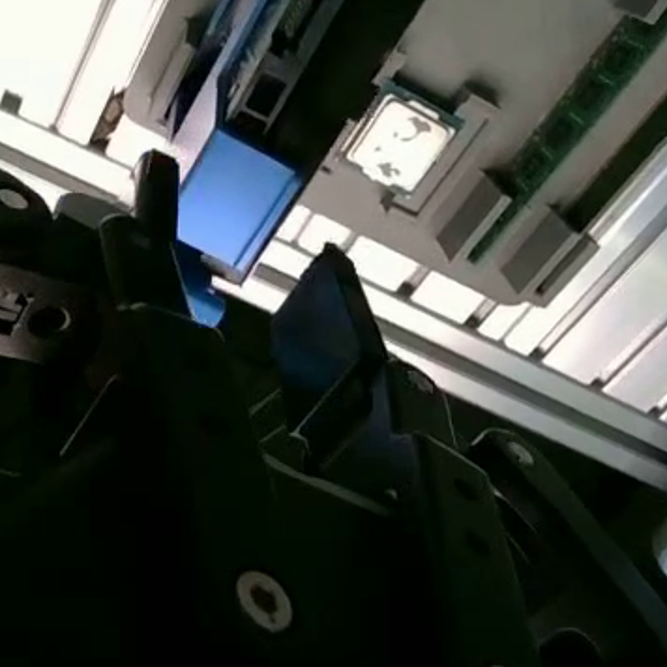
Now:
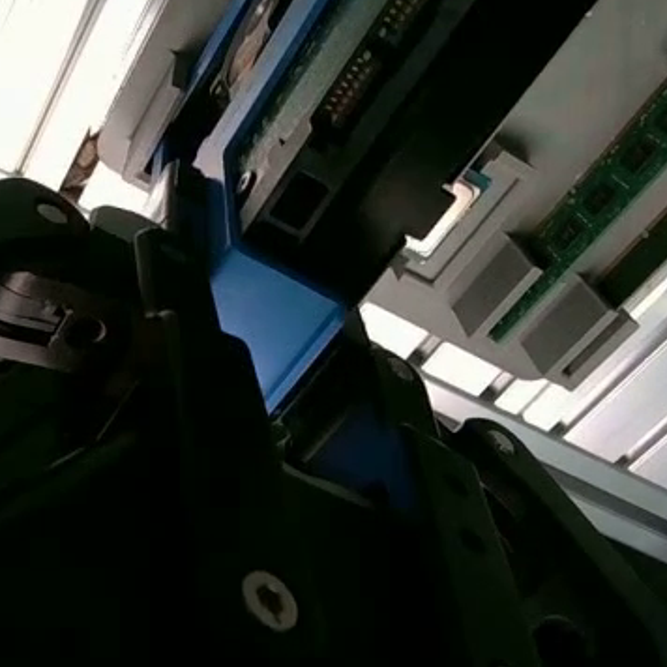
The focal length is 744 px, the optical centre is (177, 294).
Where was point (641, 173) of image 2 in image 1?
[594, 109]
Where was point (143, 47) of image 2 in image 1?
[159, 16]
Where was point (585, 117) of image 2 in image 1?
[544, 64]
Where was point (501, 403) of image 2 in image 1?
[484, 330]
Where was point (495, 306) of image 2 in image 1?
[471, 231]
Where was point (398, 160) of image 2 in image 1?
[349, 65]
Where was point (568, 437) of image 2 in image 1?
[546, 361]
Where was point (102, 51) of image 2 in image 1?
[124, 18]
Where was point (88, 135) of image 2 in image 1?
[113, 94]
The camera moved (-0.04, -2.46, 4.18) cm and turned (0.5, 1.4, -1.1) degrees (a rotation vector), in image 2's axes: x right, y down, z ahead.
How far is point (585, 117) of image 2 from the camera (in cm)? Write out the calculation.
In image 1: (544, 64)
Lens distortion: small
With the camera's turn undone = (544, 64) rotated by (-0.5, -1.4, 1.1) degrees = (525, 81)
Disparity in x = 525 - 585 = -60 px
Pixels from centre = 525 - 177 = 348 px
Depth = (focal length * move right - pixels from centre * move ahead) / disparity = (744 * (-0.04) - 348 * 4.18) / (-60) = (-29.76 - 1454.64) / (-60) = -1484.4 / (-60) = 24.7 cm
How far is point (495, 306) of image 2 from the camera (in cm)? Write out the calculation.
In image 1: (471, 231)
Lens distortion: small
With the camera's turn undone = (471, 231) rotated by (-0.5, -1.4, 1.1) degrees = (451, 244)
Disparity in y = 244 - 306 = -62 px
Pixels from centre = 244 - 294 = -50 px
Depth = (focal length * move down - pixels from centre * move ahead) / disparity = (744 * (-2.46) - (-50) * 4.18) / (-62) = (-1830.24 - (-209)) / (-62) = -1621.24 / (-62) = 26.1 cm
